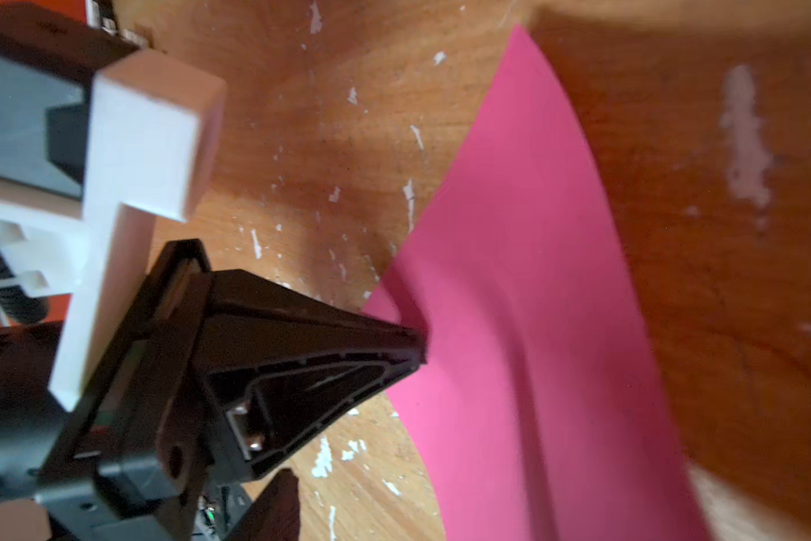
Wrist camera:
If the pink paper at <533, 410> were pushed sideways toward the image's middle, would it go left or right?
Left.
Which half of the picture (right or left) would you mask so that the part of the pink paper at <533, 410> disappears?
Right.
